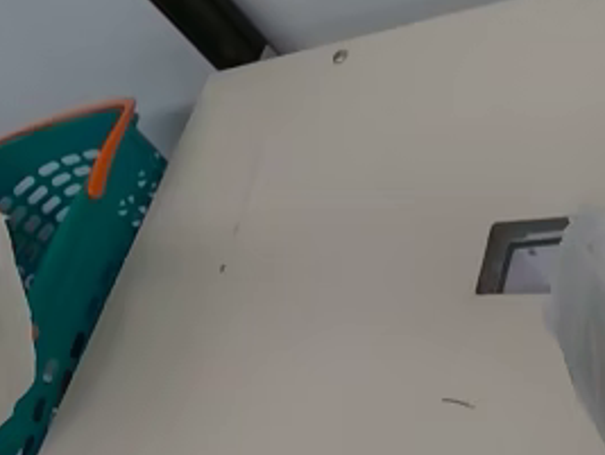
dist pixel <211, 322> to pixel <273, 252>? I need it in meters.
Approximately 0.070 meters.

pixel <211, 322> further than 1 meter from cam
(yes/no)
No.

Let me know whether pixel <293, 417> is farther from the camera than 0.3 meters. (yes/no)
Yes.

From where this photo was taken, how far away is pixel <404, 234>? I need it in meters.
Approximately 0.595 meters.

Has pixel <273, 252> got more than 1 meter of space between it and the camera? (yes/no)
No.

